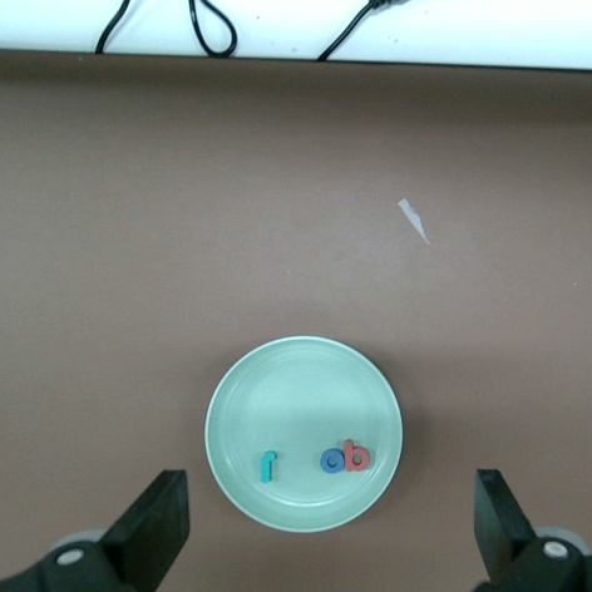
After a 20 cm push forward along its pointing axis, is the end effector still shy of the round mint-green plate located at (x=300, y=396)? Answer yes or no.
Yes
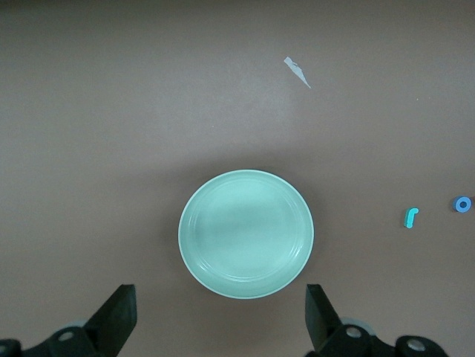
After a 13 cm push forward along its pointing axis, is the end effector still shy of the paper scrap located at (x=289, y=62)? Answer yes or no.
Yes
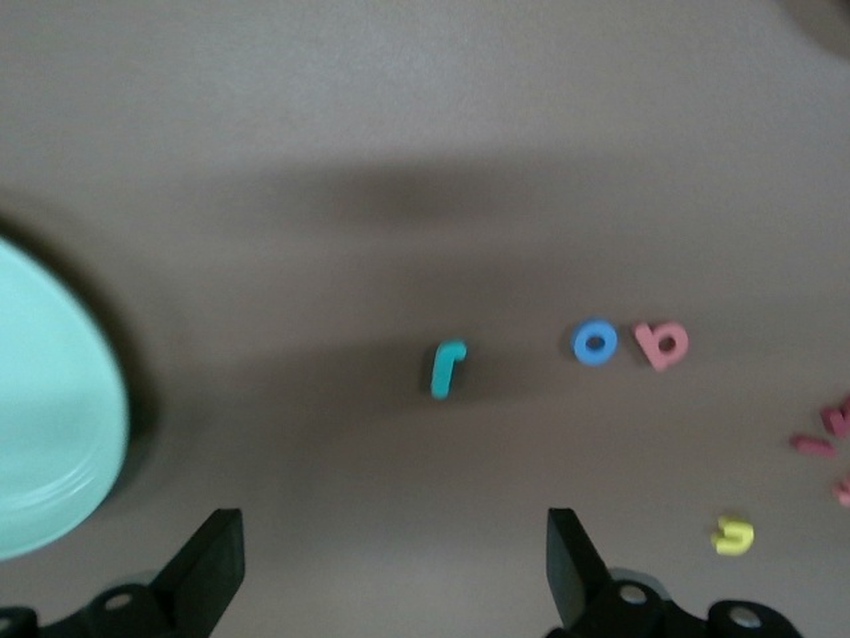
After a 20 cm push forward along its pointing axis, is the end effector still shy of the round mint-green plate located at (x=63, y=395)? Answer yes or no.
No
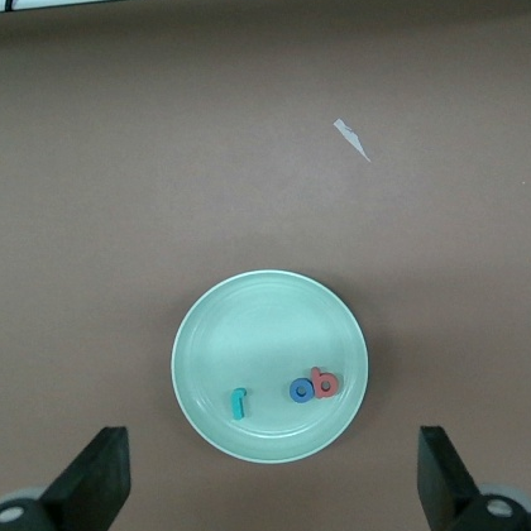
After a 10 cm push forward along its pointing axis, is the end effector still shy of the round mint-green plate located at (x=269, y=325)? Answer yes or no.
Yes
